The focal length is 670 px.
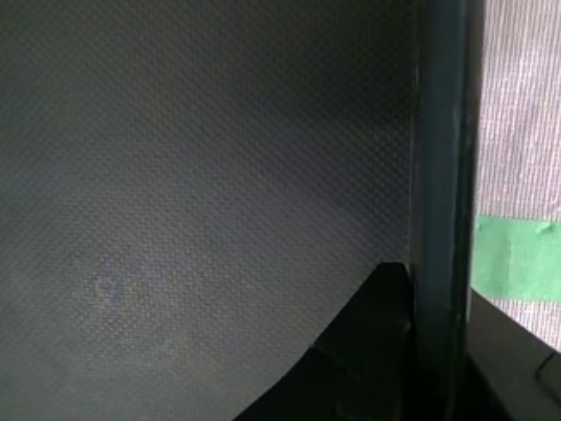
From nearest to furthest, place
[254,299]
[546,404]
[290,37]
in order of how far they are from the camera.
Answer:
[546,404] < [290,37] < [254,299]

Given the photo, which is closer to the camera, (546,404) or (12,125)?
(546,404)

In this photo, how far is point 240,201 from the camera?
0.152 meters

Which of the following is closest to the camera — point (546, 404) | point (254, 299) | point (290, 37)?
point (546, 404)

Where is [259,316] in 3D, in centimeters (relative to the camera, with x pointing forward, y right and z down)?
(16.0, -0.4, 2.5)

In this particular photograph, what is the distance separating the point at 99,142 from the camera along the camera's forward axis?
155mm

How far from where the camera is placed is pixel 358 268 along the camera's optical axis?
15.0cm

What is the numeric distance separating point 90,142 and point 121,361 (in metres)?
0.056

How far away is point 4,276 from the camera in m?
0.174

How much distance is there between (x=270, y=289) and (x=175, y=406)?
0.141 ft

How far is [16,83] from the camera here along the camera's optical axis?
15.5 centimetres

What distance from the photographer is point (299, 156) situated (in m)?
0.145

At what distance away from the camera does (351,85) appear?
13.7 centimetres

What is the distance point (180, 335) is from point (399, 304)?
91mm

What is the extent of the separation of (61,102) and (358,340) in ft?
0.343

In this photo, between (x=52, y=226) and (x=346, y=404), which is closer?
(x=346, y=404)

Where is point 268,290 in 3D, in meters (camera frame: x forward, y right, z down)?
(0.157, -0.002, 0.018)

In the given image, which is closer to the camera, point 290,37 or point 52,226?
point 290,37

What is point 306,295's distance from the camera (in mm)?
155

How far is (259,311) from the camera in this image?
0.160 meters

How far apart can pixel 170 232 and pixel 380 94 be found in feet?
0.193

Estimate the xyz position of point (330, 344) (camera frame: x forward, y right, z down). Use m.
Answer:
(0.076, 0.006, 0.015)

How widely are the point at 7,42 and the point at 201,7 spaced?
0.046 meters
